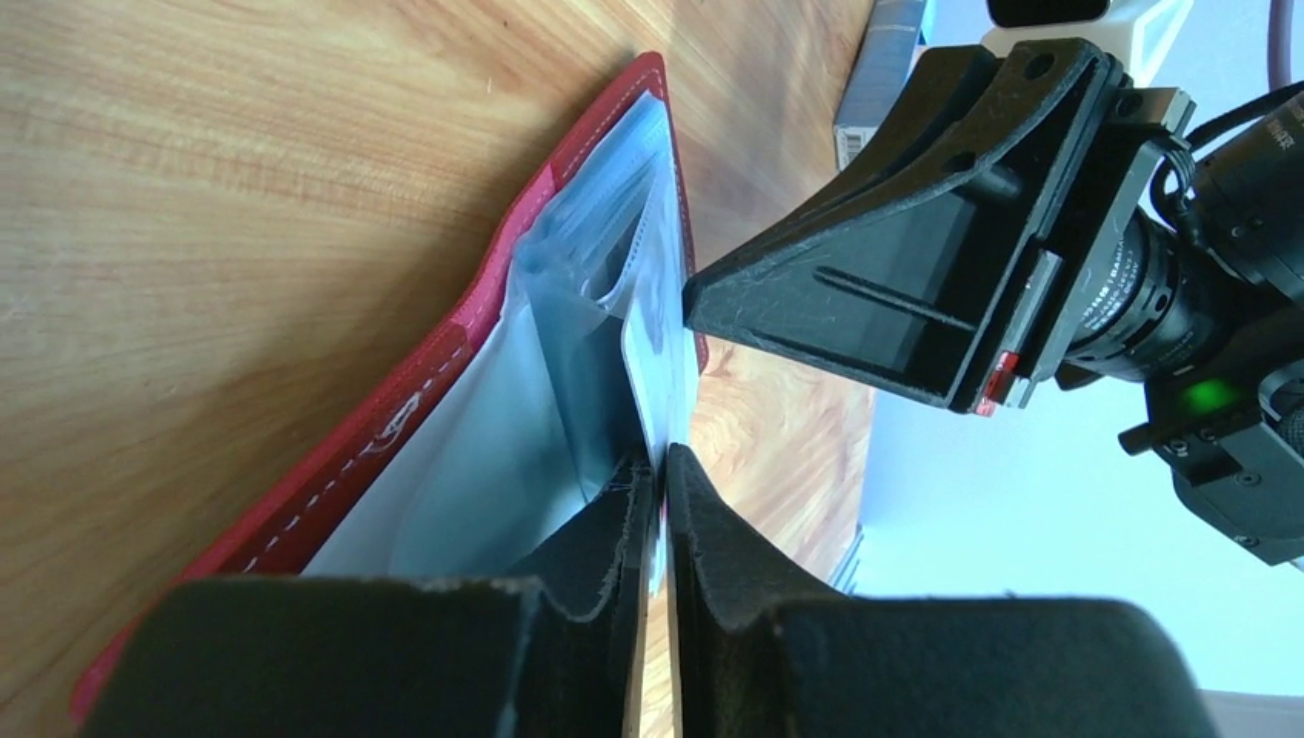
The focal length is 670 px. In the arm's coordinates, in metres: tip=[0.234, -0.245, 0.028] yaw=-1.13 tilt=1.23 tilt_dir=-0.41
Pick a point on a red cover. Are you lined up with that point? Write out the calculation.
Red cover: at (279, 534)
Going straight down, the gripper lands at: (566, 438)
Gap right in the image: about -0.080 m
Gap up in the image: about 0.011 m, after correcting for the viewing angle (in raw pixels, the point is below the landing spot)
Image right, in the arm's axes = (cos(yaw), sin(yaw)) = (cos(-1.13), sin(-1.13)) = (0.427, -0.904)
Image up, in the arm's axes = (-sin(yaw), cos(yaw)) = (0.904, 0.427)
Move = gap right * image right + gap up * image up = -0.080 * (0.427, -0.904) + 0.011 * (0.904, 0.427) = (-0.024, 0.077) m
Target = tip + move = (0.234, -0.245) + (-0.024, 0.077) = (0.210, -0.168) m
Length of the move = sqrt((-0.024)^2 + 0.077^2) = 0.081 m
Lined up (within 0.02 m)? 0.081 >= 0.02, so no
